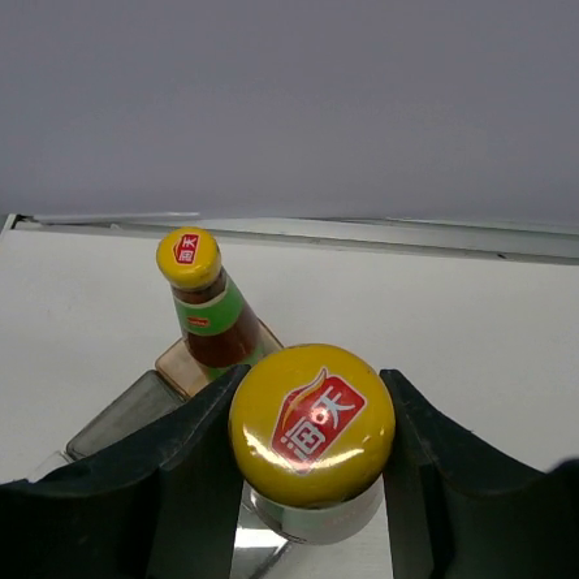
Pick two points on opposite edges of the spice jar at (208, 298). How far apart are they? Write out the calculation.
Actual size ≈ 3.7 cm
Opposite edges: (177, 311), (237, 288)
Size in the image = √((237 - 177)² + (311 - 288)²) = 64 px
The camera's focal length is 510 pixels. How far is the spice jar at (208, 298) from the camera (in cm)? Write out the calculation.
Depth = focal length × actual size / size in the image = 510 × 3.7 / 64 = 29.5 cm
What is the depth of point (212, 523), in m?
0.103
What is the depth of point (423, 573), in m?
0.078
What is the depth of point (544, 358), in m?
0.448
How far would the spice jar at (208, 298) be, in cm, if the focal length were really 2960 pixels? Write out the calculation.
Depth = focal length × actual size / size in the image = 2960 × 3.7 / 64 = 171.1 cm
